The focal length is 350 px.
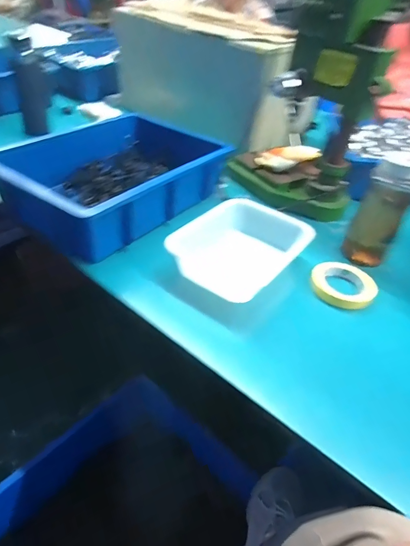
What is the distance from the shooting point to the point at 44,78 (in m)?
0.95

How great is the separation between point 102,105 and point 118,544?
1213 mm

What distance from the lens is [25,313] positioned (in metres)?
1.56

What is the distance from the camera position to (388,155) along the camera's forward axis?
0.88 metres

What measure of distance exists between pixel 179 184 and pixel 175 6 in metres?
0.85

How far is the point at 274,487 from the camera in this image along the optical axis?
0.67m

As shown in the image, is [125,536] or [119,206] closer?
[119,206]

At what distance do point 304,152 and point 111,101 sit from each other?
0.75 meters

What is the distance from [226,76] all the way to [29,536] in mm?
1618

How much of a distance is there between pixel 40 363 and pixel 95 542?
1.02 m

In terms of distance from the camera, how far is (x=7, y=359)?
144.8 centimetres

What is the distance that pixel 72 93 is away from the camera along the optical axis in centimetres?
130.1

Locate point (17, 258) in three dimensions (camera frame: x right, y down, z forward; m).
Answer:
(-0.848, -0.061, 1.542)

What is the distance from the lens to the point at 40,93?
0.96 meters

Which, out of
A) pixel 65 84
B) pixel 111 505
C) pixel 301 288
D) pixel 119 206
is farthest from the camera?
pixel 65 84

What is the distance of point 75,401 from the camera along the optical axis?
160.5 cm

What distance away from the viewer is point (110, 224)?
594mm

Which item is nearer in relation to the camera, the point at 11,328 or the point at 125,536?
the point at 125,536

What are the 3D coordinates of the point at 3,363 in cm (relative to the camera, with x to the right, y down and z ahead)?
(-86.1, 38.7, 142.8)

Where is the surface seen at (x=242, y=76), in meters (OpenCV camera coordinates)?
(0.148, -0.781, 1.445)

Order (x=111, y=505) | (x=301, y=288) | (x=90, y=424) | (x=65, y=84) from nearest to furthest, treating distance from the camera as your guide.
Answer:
(x=301, y=288) < (x=111, y=505) < (x=90, y=424) < (x=65, y=84)

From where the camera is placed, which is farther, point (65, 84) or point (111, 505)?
point (65, 84)

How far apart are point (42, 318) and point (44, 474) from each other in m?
0.97
